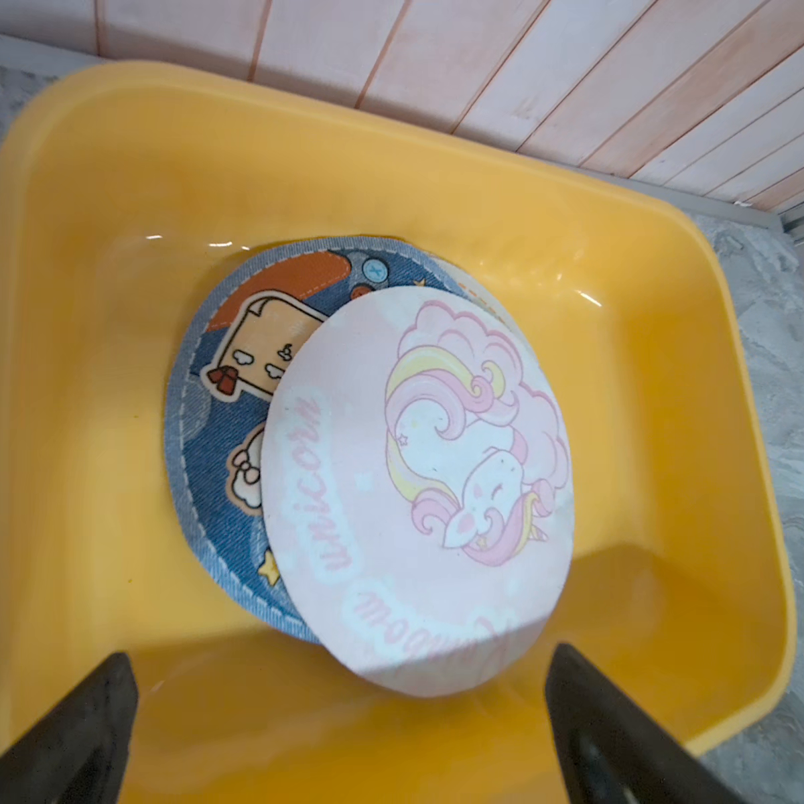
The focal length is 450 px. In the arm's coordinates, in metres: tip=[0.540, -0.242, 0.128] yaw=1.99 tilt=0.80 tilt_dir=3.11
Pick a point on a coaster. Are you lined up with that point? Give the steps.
Coaster: at (417, 464)
Where the gripper would land, going straight down: (247, 601)
Gap right in the picture ≈ 0.072 m
Gap up in the picture ≈ 0.052 m
Picture right, in the arm's axes = (cos(yaw), sin(yaw)) = (cos(1.99), sin(1.99)) = (-0.407, 0.913)
Picture up, in the arm's axes = (-sin(yaw), cos(yaw)) = (-0.913, -0.407)
Move = gap right × picture right + gap up × picture up = 0.072 × (-0.407, 0.913) + 0.052 × (-0.913, -0.407) = (-0.077, 0.045) m
New position = tip + move = (0.540, -0.242) + (-0.077, 0.045) = (0.463, -0.197) m
Distance to move = √((-0.077)² + 0.045²) = 0.089 m
Lined up (within 0.02 m)? 0.089 ≥ 0.02, so no
